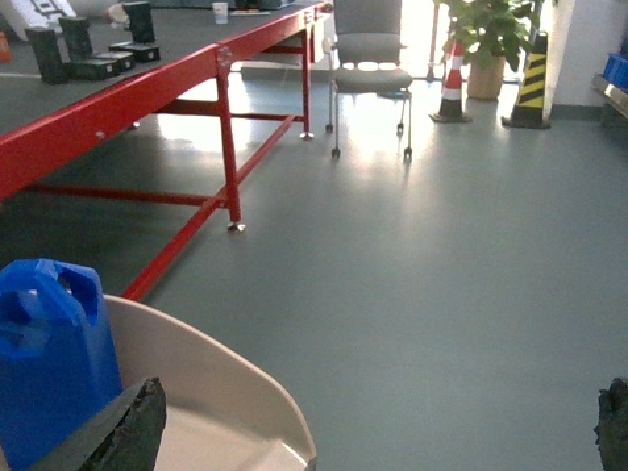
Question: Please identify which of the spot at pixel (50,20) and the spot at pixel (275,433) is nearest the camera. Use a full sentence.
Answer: The spot at pixel (50,20) and the spot at pixel (275,433) differ in depth, and the closer of them is the spot at pixel (275,433).

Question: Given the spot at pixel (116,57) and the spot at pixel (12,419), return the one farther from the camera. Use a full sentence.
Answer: Depth comparison of the spot at pixel (116,57) and the spot at pixel (12,419): the farther is the spot at pixel (116,57).

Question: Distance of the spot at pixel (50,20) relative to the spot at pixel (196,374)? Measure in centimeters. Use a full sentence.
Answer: The spot at pixel (50,20) lies at a distance from the spot at pixel (196,374) of about 234.4 centimetres.

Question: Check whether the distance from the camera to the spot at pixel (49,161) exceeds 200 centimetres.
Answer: No.

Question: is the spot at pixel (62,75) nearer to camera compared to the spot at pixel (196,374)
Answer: No.

